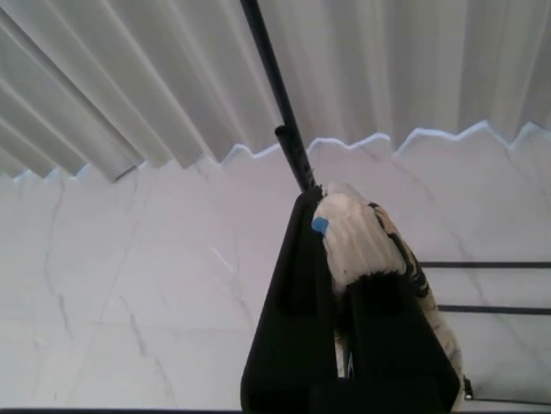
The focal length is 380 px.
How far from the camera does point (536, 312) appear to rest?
3.332 ft

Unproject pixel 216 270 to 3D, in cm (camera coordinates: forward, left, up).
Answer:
(141.0, 21.7, -24.1)

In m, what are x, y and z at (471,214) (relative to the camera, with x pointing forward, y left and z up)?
(1.238, -0.670, -0.027)

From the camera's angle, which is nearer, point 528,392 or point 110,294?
point 528,392

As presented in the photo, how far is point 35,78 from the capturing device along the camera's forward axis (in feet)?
4.811

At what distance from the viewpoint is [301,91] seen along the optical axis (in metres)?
1.403

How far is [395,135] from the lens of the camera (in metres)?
1.417

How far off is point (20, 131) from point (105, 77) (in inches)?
23.22

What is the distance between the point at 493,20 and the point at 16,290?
2046 millimetres

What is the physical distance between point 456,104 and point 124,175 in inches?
58.96

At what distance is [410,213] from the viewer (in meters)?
1.306

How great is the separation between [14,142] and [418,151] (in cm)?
181.2

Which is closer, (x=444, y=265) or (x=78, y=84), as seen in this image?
(x=444, y=265)

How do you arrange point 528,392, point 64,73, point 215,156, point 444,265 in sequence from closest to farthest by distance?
point 528,392
point 444,265
point 64,73
point 215,156

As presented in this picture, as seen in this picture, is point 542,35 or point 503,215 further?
point 503,215

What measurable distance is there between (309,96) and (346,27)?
32.1 cm

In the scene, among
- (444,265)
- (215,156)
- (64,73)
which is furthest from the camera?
(215,156)

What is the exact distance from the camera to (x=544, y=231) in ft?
3.719

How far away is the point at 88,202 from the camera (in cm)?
181.7

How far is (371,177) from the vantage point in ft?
4.715

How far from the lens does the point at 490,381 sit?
3.170 feet

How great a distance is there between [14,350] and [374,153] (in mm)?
1600

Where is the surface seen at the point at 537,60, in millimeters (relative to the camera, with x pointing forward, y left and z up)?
(1064, -780, 435)
